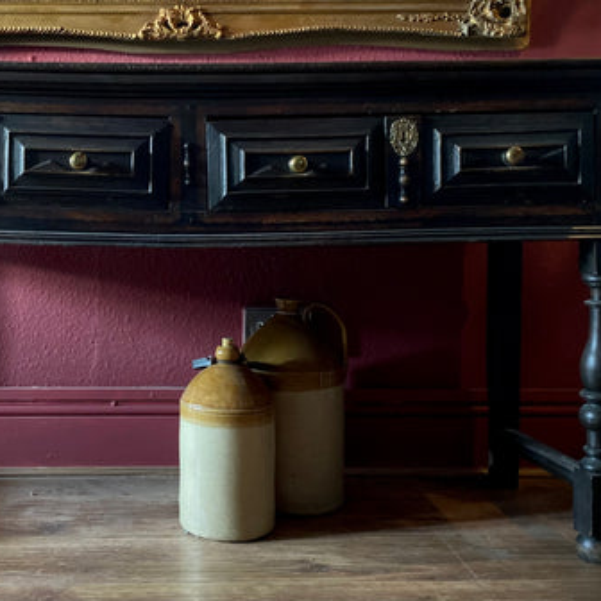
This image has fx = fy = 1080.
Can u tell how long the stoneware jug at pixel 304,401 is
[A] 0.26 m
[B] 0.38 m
B
